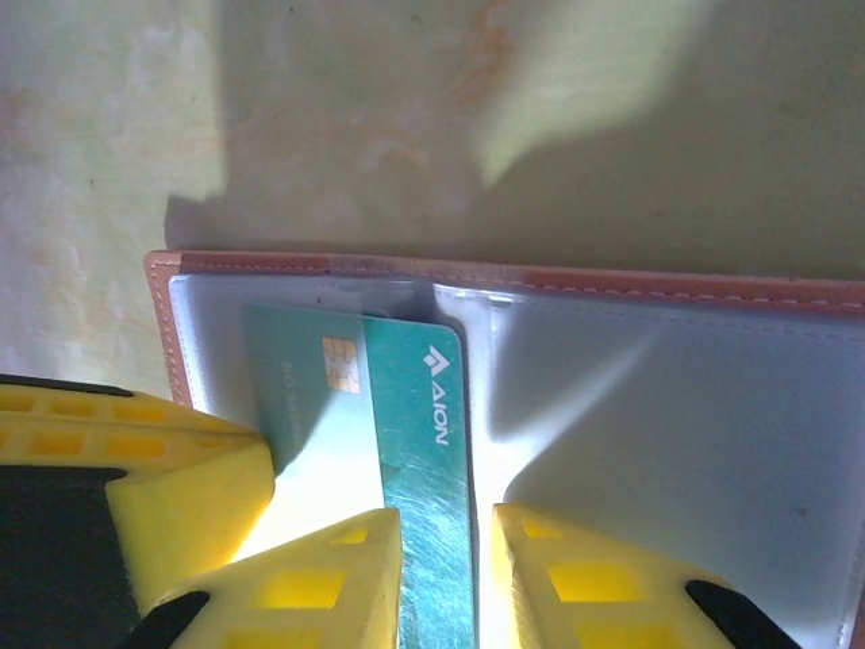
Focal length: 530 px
In a mirrored copy of this image, which would be further left, the wallet near (673, 413) or the teal credit card near (329, 371)? the wallet
Working left-to-right across the frame, which of the wallet near (673, 413) and the teal credit card near (329, 371) gets handled last, the wallet near (673, 413) or the teal credit card near (329, 371)? the wallet
